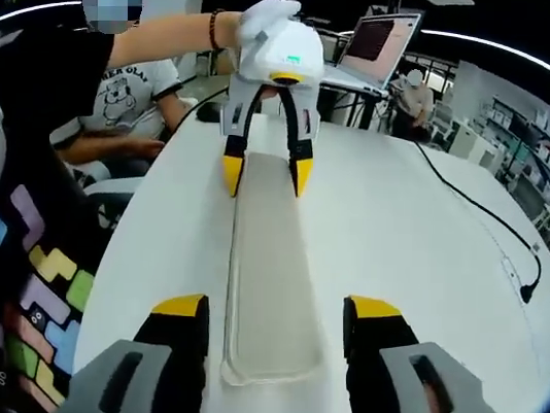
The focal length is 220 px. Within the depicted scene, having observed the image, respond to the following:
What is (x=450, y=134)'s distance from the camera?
228.9cm

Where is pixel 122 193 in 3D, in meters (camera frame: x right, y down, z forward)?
(-0.288, -0.023, 0.335)

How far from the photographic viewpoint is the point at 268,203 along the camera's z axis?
196 millimetres

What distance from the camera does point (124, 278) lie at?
0.145 metres

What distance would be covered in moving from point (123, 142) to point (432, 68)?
5.773m

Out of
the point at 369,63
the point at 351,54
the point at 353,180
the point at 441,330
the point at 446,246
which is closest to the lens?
the point at 441,330

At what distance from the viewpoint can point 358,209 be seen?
26.0 centimetres

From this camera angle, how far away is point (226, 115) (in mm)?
207

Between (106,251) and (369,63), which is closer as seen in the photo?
(106,251)

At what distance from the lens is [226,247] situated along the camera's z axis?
0.191 metres

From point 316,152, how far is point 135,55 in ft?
1.126

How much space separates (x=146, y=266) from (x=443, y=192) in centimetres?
49.6

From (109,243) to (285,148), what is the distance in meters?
0.293

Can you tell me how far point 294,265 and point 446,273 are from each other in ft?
0.651

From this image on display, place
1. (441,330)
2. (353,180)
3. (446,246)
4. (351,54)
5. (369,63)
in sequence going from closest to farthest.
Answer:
(441,330) < (446,246) < (353,180) < (369,63) < (351,54)

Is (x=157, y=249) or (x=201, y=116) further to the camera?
(x=201, y=116)

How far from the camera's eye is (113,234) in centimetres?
17.5

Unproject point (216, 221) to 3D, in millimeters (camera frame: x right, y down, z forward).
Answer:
(-58, 16, 212)

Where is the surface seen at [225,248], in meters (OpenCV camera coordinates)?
(-0.045, 0.038, 0.190)

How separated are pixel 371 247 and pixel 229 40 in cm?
29.6

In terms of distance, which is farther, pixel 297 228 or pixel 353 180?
pixel 353 180

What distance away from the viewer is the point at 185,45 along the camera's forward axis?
0.702 feet

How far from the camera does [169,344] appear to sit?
6.3 cm
